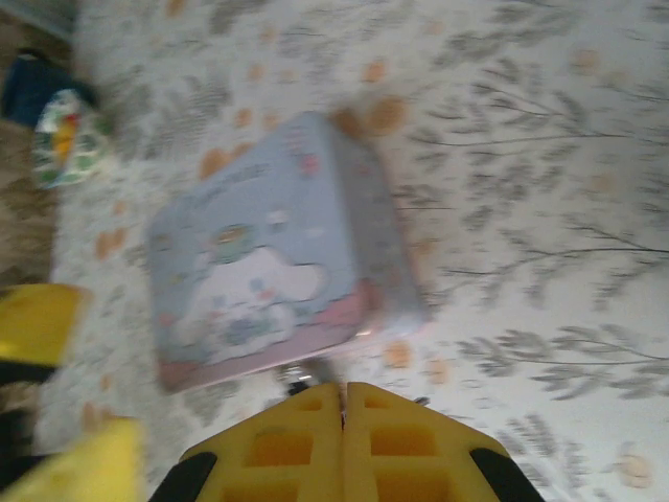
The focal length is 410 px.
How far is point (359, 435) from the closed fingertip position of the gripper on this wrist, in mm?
25

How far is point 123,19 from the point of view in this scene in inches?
21.76

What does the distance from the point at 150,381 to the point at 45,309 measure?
0.668 ft

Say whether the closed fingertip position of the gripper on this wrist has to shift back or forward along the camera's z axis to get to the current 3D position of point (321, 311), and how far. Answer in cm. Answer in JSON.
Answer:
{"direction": "forward", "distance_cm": 10.9}

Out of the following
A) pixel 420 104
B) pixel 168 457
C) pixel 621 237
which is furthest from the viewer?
pixel 168 457

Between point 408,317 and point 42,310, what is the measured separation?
0.675 feet

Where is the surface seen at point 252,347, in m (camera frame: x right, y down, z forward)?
(-0.047, 0.054, 0.226)

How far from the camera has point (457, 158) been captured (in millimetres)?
250

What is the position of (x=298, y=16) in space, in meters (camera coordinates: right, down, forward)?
(-0.034, -0.202, 0.350)

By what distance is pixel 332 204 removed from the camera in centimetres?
20.5

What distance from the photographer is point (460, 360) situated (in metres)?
0.233

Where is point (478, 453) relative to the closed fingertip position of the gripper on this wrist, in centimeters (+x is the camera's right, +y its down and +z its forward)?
(2.1, -0.4, -3.1)

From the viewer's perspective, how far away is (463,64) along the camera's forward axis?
0.255m

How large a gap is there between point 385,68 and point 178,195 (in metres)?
0.248

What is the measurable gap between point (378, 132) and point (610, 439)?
220 mm

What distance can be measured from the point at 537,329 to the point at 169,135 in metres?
0.406

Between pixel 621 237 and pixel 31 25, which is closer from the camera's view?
pixel 621 237

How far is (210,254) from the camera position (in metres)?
0.257

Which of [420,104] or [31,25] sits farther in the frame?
[31,25]

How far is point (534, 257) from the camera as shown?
218 mm

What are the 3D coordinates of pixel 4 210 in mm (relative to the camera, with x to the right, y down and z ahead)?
(-503, -60, 610)

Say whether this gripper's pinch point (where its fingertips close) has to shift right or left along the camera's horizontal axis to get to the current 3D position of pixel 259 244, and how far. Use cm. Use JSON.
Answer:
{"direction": "left", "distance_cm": 4.5}

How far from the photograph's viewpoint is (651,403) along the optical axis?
7.15 inches

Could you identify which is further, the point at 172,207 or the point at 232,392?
the point at 232,392

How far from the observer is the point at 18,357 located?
0.760 feet

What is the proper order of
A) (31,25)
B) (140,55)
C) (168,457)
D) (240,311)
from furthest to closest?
(31,25) > (140,55) > (168,457) > (240,311)

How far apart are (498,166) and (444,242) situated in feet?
0.174
